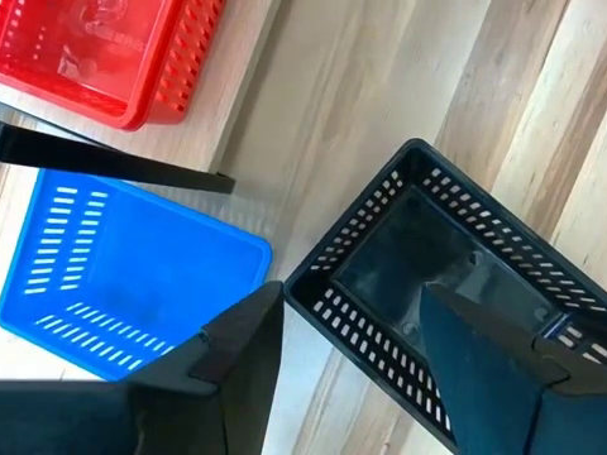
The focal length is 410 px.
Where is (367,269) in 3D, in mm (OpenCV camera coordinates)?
(43, 28, 272)

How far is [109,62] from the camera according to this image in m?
0.250

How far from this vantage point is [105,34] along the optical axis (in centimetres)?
25.1

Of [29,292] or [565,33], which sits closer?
[565,33]

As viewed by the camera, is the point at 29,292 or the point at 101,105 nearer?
the point at 101,105

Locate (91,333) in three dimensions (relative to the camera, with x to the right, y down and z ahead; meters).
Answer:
(-0.143, 0.072, 0.283)

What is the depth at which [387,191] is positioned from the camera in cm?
24.1

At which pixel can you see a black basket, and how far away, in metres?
(402, 253), 0.267 metres

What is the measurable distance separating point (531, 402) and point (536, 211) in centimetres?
22.5

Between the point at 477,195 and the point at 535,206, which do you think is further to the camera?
the point at 535,206

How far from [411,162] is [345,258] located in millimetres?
80

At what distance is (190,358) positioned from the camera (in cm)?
6.5

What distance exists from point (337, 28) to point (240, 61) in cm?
7.7

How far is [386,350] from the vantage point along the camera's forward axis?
24.8 centimetres

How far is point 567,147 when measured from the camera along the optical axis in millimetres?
246

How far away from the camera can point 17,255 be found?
26.1 cm

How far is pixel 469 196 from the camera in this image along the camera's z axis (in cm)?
21.6

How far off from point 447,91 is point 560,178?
9.0cm
